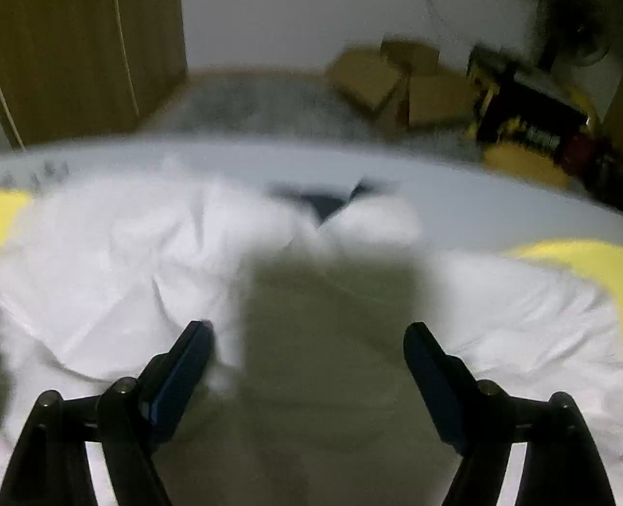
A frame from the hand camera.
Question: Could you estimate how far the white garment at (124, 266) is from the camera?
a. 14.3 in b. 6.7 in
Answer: b.

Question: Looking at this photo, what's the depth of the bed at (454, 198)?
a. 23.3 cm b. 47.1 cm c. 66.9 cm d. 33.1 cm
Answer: d.

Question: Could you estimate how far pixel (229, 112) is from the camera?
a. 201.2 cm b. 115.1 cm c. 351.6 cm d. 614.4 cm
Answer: b.

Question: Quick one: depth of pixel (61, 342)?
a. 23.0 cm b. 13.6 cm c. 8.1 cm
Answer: b.

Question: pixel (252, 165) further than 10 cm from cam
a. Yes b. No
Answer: a.

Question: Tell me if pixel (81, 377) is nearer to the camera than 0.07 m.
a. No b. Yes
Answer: a.

